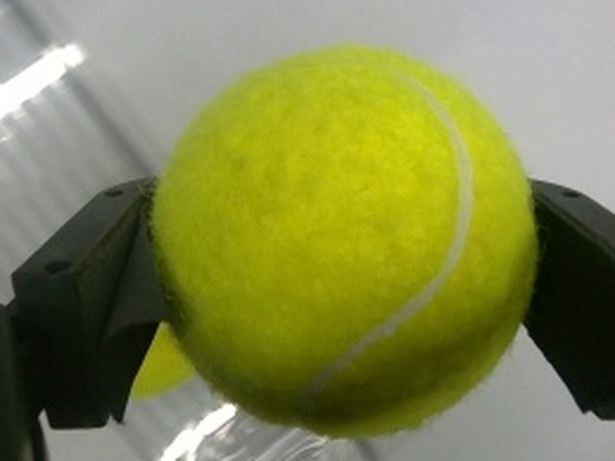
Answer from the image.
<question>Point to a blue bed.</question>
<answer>Not visible.</answer>
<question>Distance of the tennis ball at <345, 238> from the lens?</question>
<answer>7.8 cm.</answer>
